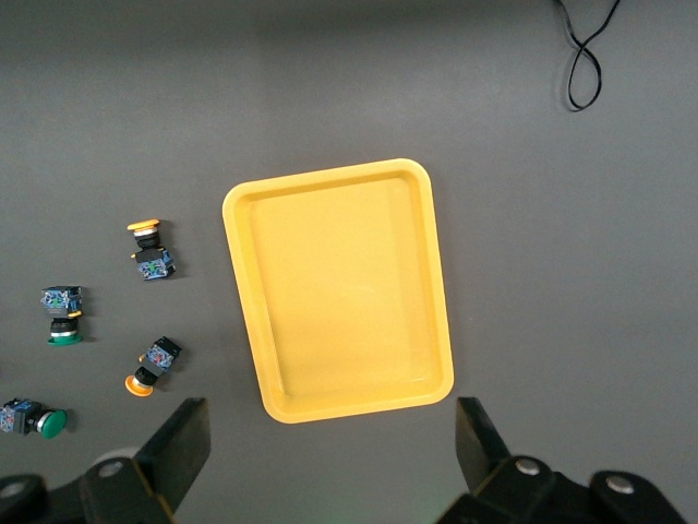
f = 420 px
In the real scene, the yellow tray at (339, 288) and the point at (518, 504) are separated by 490 millimeters, point to point.
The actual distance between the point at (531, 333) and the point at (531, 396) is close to 97 millimeters.
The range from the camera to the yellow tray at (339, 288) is 578 millimeters.
